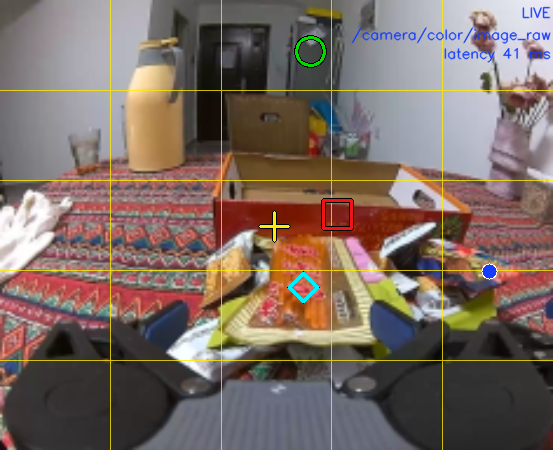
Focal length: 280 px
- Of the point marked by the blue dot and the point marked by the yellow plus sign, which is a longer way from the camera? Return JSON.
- {"result": "point marked by the yellow plus sign"}
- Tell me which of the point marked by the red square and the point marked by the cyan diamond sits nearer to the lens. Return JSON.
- {"result": "point marked by the cyan diamond"}
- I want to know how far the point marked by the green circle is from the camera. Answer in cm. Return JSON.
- {"result_cm": 267.7}
